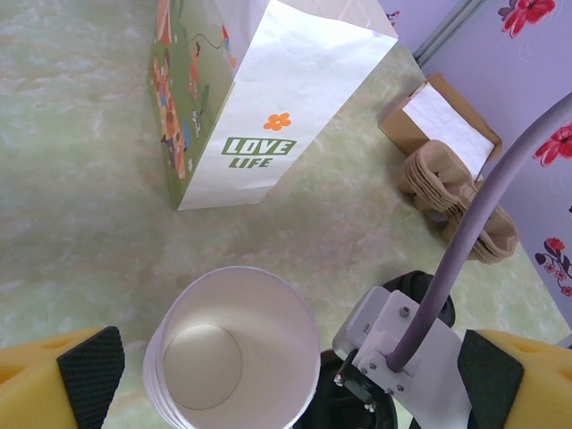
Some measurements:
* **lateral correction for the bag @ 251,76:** left
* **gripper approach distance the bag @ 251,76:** 0.199 m
